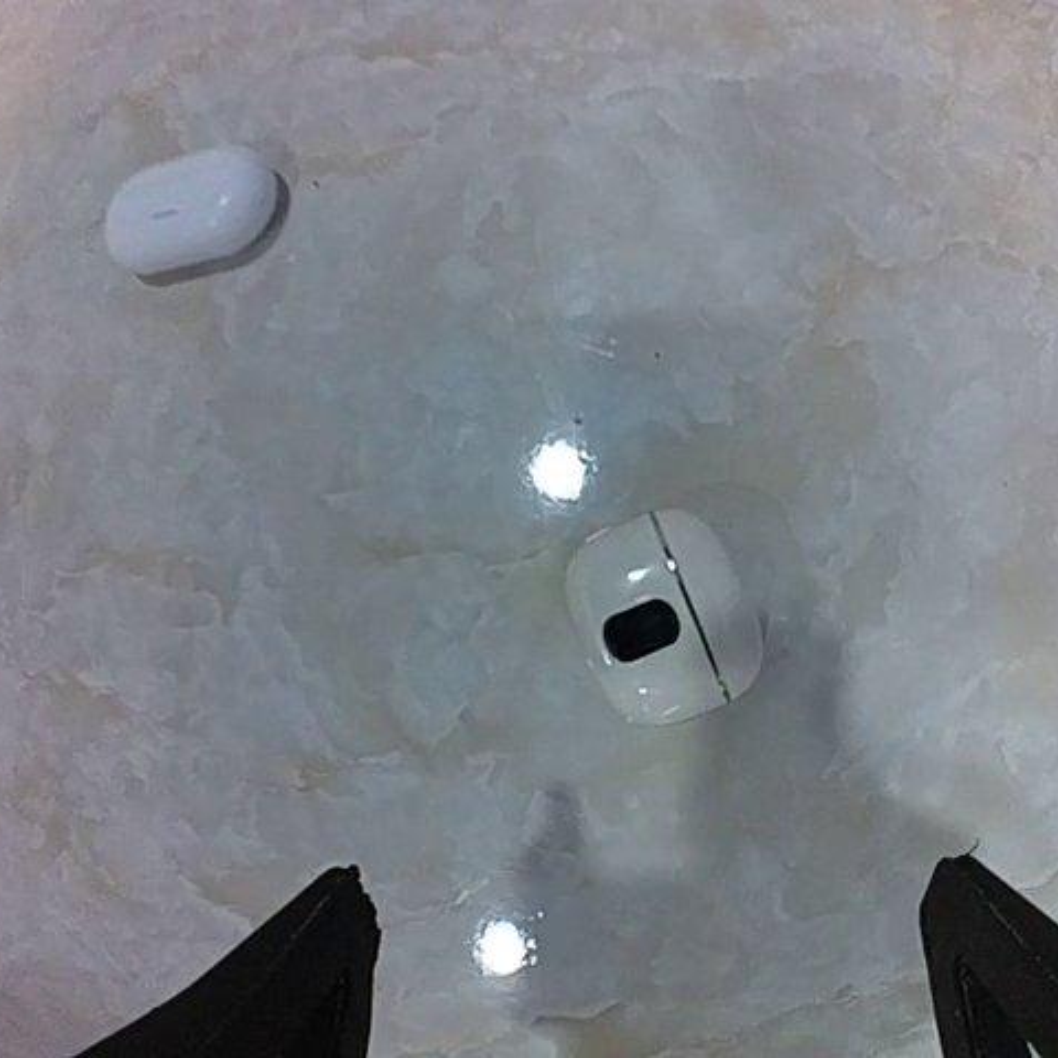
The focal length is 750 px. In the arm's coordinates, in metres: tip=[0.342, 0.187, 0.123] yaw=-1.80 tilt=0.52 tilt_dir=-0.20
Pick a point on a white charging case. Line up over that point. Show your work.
White charging case: at (664, 616)
Spot straight below the gripper: (653, 748)
Offset right in the picture ≈ 0.003 m
Offset up in the picture ≈ 0.039 m
Picture right, in the arm's axes = (cos(yaw), sin(yaw)) = (cos(-1.80), sin(-1.80)) = (-0.227, -0.974)
Picture up, in the arm's axes = (-sin(yaw), cos(yaw)) = (0.974, -0.227)
Move = offset right × picture right + offset up × picture up = 0.003 × (-0.227, -0.974) + 0.039 × (0.974, -0.227) = (0.037, -0.012) m
Target = tip + move = (0.342, 0.187) + (0.037, -0.012) = (0.379, 0.175) m
Length of the move = √(0.037² + (-0.012)²) = 0.039 m
Already lined up (within 0.02 m)? 0.039 ≥ 0.02, so no
